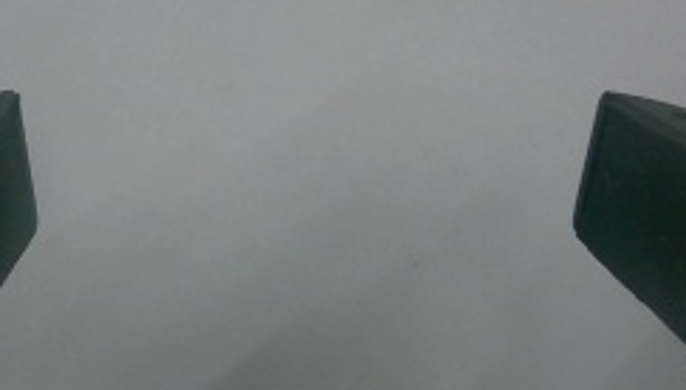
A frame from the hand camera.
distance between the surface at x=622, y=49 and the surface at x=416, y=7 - 59 millimetres
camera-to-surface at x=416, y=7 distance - 189 millimetres
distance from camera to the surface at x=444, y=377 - 131 millimetres
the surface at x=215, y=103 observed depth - 168 millimetres
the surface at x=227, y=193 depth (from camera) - 153 millimetres
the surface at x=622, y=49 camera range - 180 millimetres
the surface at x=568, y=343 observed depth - 136 millimetres
